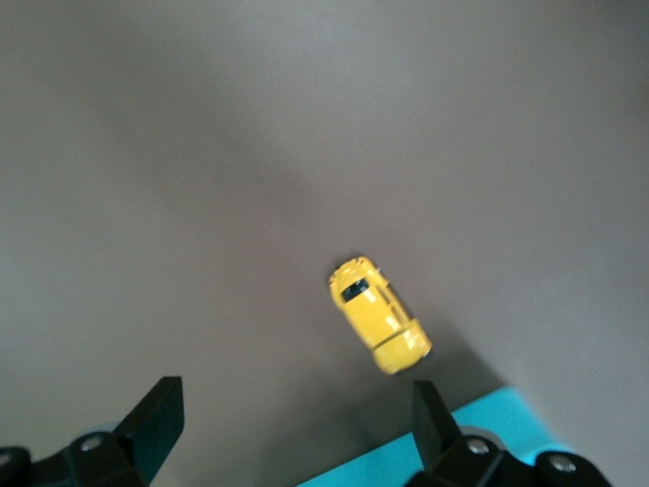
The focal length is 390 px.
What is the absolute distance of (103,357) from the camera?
40.5 cm

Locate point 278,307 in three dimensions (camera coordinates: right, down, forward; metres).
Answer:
(-0.046, 0.059, 0.370)

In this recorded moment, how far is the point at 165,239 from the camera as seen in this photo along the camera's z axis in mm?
377

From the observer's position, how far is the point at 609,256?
1.055 feet

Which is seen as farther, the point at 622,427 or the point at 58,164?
the point at 58,164

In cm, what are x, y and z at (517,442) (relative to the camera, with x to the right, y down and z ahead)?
(14.0, 14.5, 28.5)

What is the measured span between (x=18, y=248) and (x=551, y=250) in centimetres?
51.4

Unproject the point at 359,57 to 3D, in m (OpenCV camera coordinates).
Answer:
(0.027, -0.158, 0.329)

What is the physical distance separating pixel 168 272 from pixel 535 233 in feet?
1.102

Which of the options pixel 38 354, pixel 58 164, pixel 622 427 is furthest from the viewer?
pixel 38 354

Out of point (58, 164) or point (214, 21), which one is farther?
point (58, 164)

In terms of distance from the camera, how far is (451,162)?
330 millimetres

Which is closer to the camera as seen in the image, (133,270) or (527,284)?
(527,284)

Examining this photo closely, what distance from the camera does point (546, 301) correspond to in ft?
1.095

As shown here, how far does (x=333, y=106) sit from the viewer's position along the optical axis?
33.8 centimetres

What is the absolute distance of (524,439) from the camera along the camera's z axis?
285 millimetres

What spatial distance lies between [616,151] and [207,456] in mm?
470

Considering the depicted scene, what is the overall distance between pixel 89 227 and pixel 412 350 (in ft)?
1.084

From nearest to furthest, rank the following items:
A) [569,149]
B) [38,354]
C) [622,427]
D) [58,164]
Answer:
[569,149] → [622,427] → [58,164] → [38,354]

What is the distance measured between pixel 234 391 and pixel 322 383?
9.0 cm

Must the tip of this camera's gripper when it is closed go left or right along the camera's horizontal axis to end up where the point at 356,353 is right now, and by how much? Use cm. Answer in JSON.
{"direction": "right", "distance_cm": 3.8}

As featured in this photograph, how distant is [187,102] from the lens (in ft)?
1.169

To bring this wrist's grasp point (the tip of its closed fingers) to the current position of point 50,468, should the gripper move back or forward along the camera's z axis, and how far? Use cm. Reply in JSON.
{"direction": "back", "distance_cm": 6.2}

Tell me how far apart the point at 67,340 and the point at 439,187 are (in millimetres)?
405

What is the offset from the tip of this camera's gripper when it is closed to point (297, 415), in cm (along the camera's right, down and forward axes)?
(-1.8, 10.7, 21.8)

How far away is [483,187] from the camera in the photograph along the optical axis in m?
0.329

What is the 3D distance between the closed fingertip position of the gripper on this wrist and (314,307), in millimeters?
201
